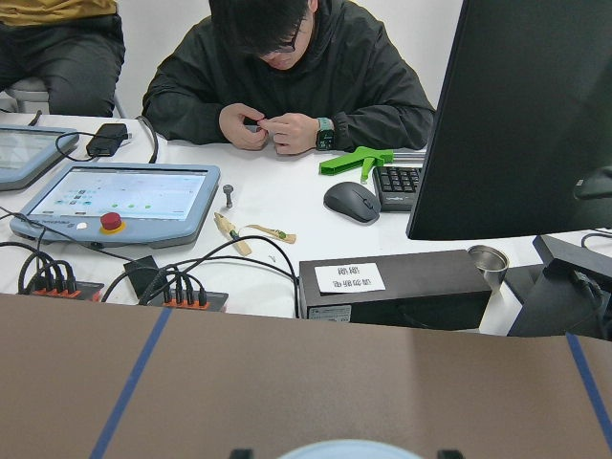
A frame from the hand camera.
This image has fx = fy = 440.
how far away is point column 215, row 71 from the camera in this shot
40.2 in.
I need to know which of point column 502, row 272 and point column 569, row 354 is farther from the camera.
Point column 502, row 272.
Which one is closer up, point column 216, row 346 or point column 345, row 134?
Point column 216, row 346.
Determine whether point column 554, row 133 is positioned at a distance of less than 10 in from the camera.
No.
How far away from the viewer does point column 13, row 322 sit?
17.2 in.
Taking depth into account, what's the distance between point column 215, row 71 and point column 502, row 272?
30.2 in.
